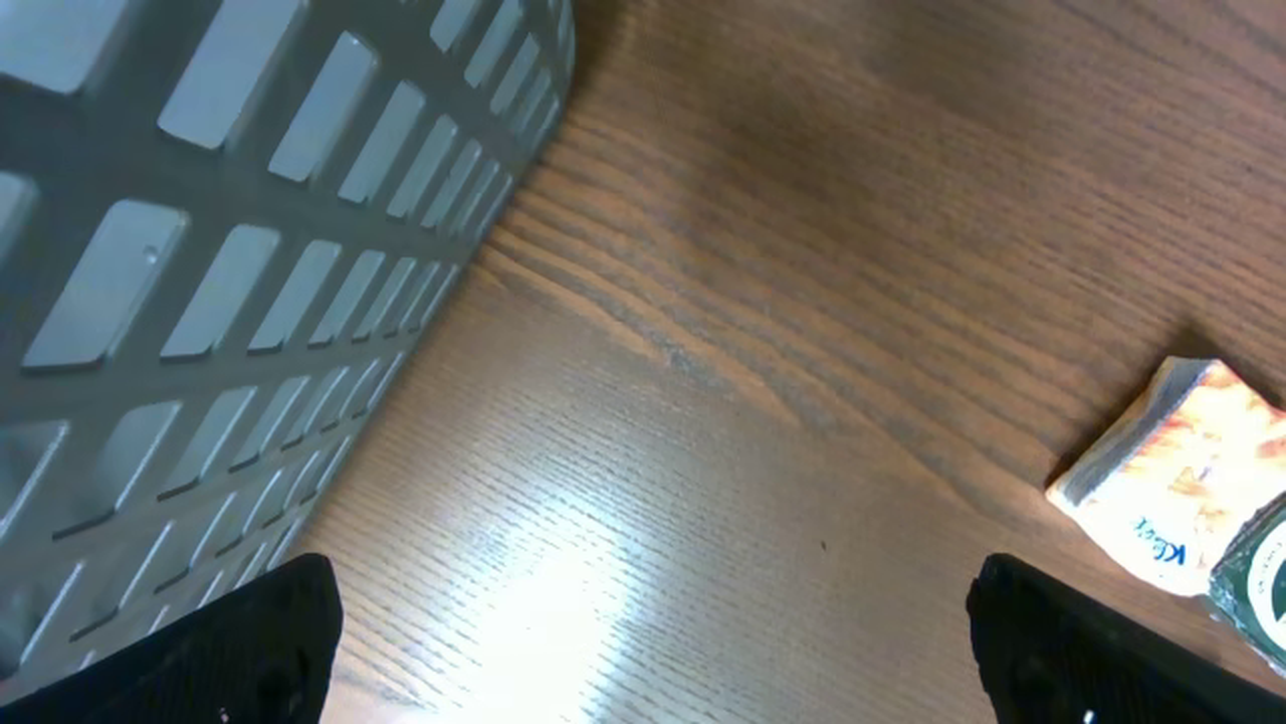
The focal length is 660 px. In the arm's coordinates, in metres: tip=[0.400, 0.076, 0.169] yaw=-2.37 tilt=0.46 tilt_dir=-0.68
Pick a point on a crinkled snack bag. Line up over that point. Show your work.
Crinkled snack bag: at (1180, 471)
Where the gripper would land: (670, 443)
Gap right in the picture ≈ 0.185 m
Gap up in the picture ≈ -0.004 m
Picture right, in the arm's axes = (cos(yaw), sin(yaw)) = (cos(-2.37), sin(-2.37)) = (-0.717, -0.697)
Picture up, in the arm's axes = (-sin(yaw), cos(yaw)) = (0.697, -0.717)
Move = gap right · picture right + gap up · picture up = 0.185 · (-0.717, -0.697) + (-0.004) · (0.697, -0.717) = (-0.135, -0.126) m
Target = tip + move = (0.400, 0.076) + (-0.135, -0.126) = (0.265, -0.050) m
Length of the move = √((-0.135)² + (-0.126)²) = 0.185 m
Lined up already (within 0.02 m)? 0.185 ≥ 0.02, so no
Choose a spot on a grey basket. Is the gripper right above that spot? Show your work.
Grey basket: at (270, 149)
Where the gripper would land: (670, 443)
Gap right in the picture ≈ -0.067 m
Gap up in the picture ≈ 0.071 m
Picture right, in the arm's axes = (cos(yaw), sin(yaw)) = (cos(-2.37), sin(-2.37)) = (-0.717, -0.697)
Picture up, in the arm's axes = (-sin(yaw), cos(yaw)) = (0.697, -0.717)
Move = gap right · picture right + gap up · picture up = -0.067 · (-0.717, -0.697) + 0.071 · (0.697, -0.717) = (0.098, -0.004) m
Target = tip + move = (0.400, 0.076) + (0.098, -0.004) = (0.498, 0.072) m
Length of the move = √(0.098² + (-0.004)²) = 0.098 m
Lined up (within 0.02 m)? 0.098 ≥ 0.02, so no
